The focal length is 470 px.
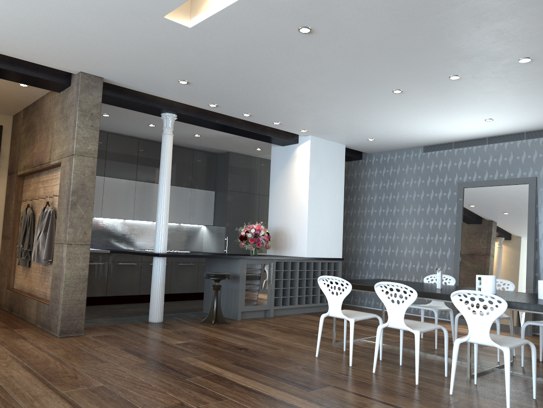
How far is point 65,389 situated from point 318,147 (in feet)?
18.8

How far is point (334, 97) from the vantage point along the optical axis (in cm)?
593

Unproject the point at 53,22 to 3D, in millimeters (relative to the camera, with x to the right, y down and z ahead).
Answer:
(-1942, -1616, 4196)

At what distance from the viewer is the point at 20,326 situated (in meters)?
5.66

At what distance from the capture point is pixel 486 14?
3.72m

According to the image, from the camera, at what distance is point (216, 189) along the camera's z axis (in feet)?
32.5

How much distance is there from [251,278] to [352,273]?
9.73 feet

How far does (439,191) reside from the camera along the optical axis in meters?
8.11

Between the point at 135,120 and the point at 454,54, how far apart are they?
497 centimetres

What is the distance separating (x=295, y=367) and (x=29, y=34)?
4.00 meters

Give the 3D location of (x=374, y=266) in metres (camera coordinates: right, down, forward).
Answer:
(1.96, 1.19, 8.96)

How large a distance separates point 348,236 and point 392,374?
5343 mm

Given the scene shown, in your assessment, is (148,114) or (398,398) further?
(148,114)

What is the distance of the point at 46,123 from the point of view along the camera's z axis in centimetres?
618

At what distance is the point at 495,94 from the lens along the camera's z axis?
5574 millimetres

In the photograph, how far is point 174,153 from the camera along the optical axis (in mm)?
9259

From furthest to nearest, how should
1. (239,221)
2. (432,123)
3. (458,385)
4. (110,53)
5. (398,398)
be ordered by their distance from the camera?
(239,221), (432,123), (110,53), (458,385), (398,398)

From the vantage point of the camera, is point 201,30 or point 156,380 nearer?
point 156,380

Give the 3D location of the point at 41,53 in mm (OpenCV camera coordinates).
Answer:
(-2410, -1573, 4919)

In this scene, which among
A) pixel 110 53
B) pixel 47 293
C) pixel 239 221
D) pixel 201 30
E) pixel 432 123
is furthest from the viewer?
pixel 239 221

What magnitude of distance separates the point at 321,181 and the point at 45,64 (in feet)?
15.1

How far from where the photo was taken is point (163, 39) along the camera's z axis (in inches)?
175

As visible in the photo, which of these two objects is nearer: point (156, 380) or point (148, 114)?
point (156, 380)
